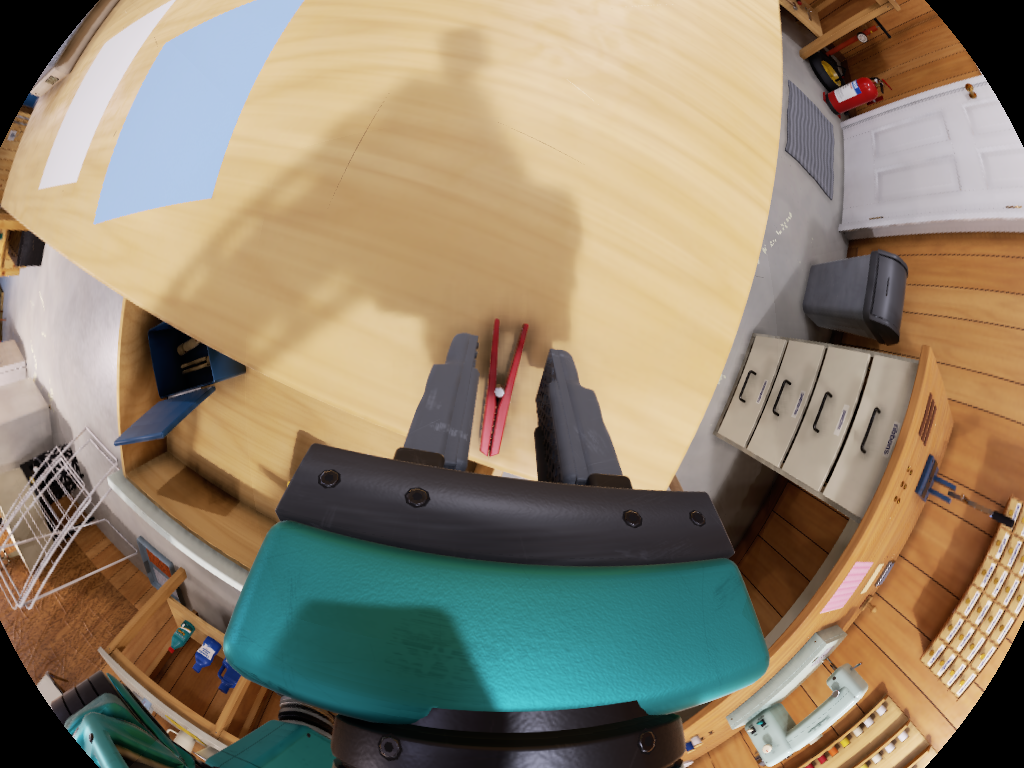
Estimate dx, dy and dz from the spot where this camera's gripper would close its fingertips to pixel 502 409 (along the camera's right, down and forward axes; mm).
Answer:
(-3, 20, 18)

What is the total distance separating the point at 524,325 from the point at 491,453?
0.068 m

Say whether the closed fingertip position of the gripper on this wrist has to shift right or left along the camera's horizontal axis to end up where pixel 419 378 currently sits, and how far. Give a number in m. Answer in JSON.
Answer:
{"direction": "left", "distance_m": 0.047}

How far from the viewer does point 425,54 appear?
134 mm

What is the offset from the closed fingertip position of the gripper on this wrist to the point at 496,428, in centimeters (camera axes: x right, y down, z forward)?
(-0.6, 3.0, 2.0)

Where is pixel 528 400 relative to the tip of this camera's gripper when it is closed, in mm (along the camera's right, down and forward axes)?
(10, 16, 28)

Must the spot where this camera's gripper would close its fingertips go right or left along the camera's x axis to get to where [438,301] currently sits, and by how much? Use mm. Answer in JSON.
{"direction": "left", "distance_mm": 36}

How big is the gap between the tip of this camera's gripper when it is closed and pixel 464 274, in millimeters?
55

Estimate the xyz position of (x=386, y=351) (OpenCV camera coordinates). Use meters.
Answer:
(-0.066, -0.017, 0.170)

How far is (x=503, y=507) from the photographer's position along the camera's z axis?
0.061 meters

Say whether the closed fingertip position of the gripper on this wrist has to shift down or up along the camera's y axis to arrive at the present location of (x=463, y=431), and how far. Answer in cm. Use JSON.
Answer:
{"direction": "down", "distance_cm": 2.0}

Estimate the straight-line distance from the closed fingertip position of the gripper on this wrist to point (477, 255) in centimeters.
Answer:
6.2

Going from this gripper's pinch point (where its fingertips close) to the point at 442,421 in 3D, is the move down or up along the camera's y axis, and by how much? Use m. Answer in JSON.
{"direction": "down", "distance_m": 0.017}

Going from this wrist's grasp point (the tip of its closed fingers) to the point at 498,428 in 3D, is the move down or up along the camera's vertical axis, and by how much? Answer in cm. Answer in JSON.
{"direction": "down", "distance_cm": 3.0}

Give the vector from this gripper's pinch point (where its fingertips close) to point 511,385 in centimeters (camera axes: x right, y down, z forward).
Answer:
(0.1, 0.8, 1.6)

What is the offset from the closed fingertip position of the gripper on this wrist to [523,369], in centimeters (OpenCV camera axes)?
(0.8, -0.1, 2.4)

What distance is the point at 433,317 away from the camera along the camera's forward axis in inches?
6.64

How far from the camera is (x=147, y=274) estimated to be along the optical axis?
0.462 feet
